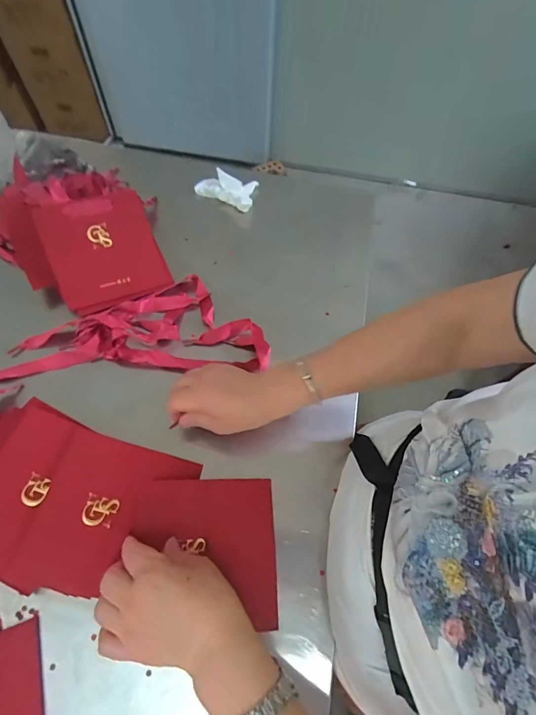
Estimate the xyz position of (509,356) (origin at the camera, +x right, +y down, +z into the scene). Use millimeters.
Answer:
(205, -1, 309)

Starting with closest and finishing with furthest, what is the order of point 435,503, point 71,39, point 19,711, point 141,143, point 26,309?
point 435,503
point 19,711
point 26,309
point 71,39
point 141,143

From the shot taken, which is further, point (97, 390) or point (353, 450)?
point (97, 390)

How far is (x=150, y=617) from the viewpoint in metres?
0.28

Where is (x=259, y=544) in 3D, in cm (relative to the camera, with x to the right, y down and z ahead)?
(-0.9, 19.8, 38.5)

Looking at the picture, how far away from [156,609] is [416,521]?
0.21m

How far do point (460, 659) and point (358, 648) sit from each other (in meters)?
0.12

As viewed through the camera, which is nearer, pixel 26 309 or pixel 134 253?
pixel 134 253

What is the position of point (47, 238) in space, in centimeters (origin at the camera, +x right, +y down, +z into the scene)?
(-29.8, -16.0, 49.0)

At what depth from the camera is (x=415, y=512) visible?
26.9 centimetres

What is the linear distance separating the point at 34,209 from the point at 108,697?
0.56 meters

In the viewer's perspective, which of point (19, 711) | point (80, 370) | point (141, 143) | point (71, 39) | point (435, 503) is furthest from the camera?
point (141, 143)

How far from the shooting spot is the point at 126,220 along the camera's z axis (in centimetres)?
52.4

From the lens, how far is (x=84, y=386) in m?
0.50

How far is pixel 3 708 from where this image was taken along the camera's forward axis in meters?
0.31

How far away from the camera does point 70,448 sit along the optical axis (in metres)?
0.38

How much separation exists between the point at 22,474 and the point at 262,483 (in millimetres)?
245

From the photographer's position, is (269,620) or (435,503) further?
(269,620)

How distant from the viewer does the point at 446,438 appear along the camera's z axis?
0.30 metres

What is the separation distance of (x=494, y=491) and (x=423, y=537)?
0.270ft

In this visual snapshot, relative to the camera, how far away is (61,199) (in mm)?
492

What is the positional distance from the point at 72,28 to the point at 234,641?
7.320 feet

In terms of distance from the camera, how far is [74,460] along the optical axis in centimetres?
37.3
